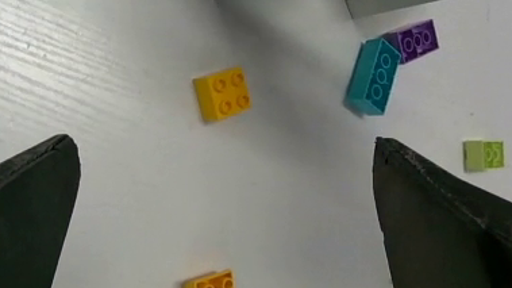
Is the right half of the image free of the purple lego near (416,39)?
no

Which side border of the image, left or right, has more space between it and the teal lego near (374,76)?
left

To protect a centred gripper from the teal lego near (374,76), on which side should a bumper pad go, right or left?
right

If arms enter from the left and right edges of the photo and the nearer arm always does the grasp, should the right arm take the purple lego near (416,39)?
yes

